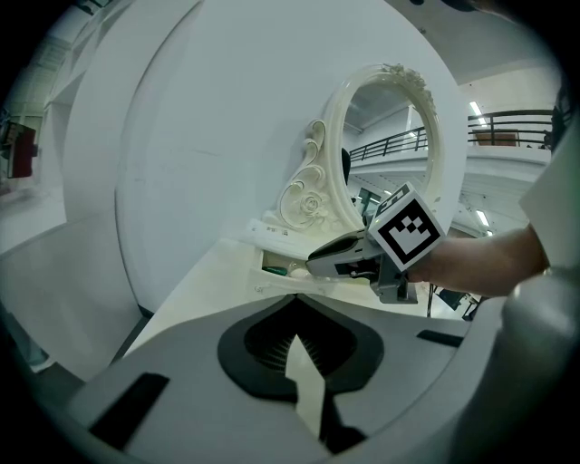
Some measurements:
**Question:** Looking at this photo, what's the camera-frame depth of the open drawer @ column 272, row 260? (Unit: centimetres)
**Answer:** about 29.1 cm

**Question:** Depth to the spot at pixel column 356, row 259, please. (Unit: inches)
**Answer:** about 6.4 in

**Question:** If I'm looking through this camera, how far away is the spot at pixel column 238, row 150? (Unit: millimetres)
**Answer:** about 352 mm

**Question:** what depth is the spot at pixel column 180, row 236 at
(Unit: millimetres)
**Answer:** about 414 mm

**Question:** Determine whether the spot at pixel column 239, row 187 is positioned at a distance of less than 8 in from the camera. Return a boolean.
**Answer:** false

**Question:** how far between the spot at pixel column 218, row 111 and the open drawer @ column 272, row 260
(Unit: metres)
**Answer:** about 0.461 m

